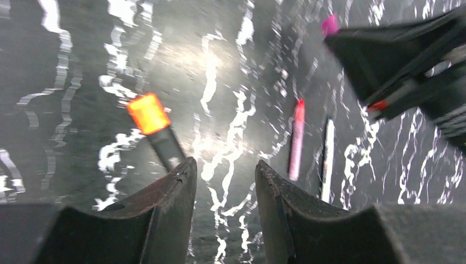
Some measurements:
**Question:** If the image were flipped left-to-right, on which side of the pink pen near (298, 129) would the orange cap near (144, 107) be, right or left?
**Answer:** Right

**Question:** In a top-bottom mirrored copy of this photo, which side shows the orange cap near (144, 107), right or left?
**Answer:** Left

